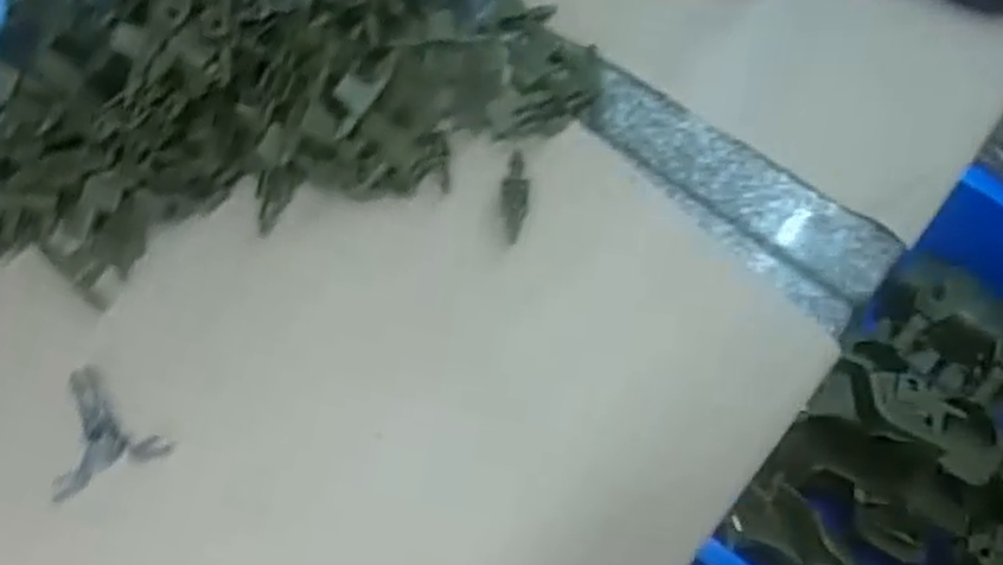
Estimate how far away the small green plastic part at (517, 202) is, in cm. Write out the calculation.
Opposite edges: (517, 150), (511, 244)
Real size ≈ 6.5 cm
Apparent size = √((517 - 511)² + (244 - 150)²) = 94 px
Focal length ≈ 880 px
Depth = focal length · real size / apparent size = 880 · 6.5 / 94 = 60.9 cm
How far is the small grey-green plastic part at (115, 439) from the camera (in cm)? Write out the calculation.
Opposite edges: (83, 366), (82, 489)
Real size ≈ 8.0 cm
Apparent size = √((83 - 82)² + (489 - 366)²) = 123 px
Depth = focal length · real size / apparent size = 880 · 8.0 / 123 = 57.2 cm
